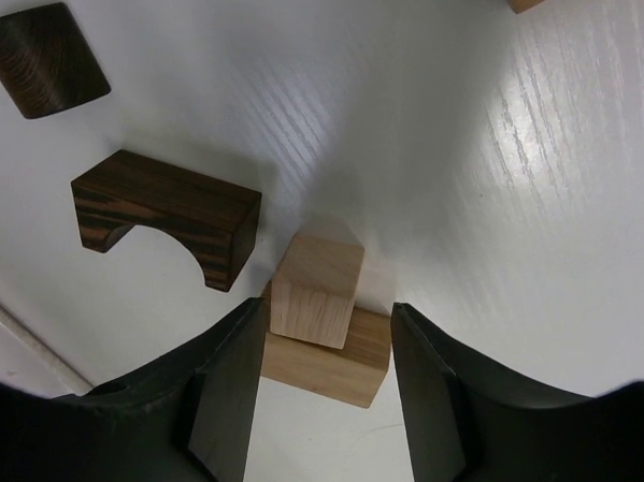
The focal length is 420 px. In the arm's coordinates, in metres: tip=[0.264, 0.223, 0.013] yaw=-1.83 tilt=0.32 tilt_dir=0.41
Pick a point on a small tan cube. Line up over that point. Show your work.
Small tan cube: pixel (318, 272)
Spot straight below the gripper: (326, 305)
Gap right in the image ~ -0.004 m
Gap up in the image ~ 0.008 m
Image right, in the arm's axes = (cos(yaw), sin(yaw)) = (cos(-1.83), sin(-1.83)) = (-0.256, -0.967)
Image up, in the arm's axes = (-sin(yaw), cos(yaw)) = (0.967, -0.256)
Move = gap right * image right + gap up * image up = -0.004 * (-0.256, -0.967) + 0.008 * (0.967, -0.256) = (0.009, 0.002) m
New position = tip + move = (0.264, 0.223) + (0.009, 0.002) = (0.273, 0.225) m
Length of the move = sqrt(0.009**2 + 0.002**2) = 0.009 m
Lined up before moving (within 0.02 m)? 0.009 < 0.02, so yes
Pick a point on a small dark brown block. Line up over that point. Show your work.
Small dark brown block: pixel (39, 54)
Spot straight below the gripper: (326, 305)
Gap right in the image ~ -0.095 m
Gap up in the image ~ 0.078 m
Image right, in the arm's axes = (cos(yaw), sin(yaw)) = (cos(-1.83), sin(-1.83)) = (-0.256, -0.967)
Image up, in the arm's axes = (-sin(yaw), cos(yaw)) = (0.967, -0.256)
Move = gap right * image right + gap up * image up = -0.095 * (-0.256, -0.967) + 0.078 * (0.967, -0.256) = (0.100, 0.072) m
New position = tip + move = (0.264, 0.223) + (0.100, 0.072) = (0.364, 0.295) m
Length of the move = sqrt(0.100**2 + 0.072**2) = 0.123 m
Lined up before moving (within 0.02 m)? 0.123 >= 0.02, so no
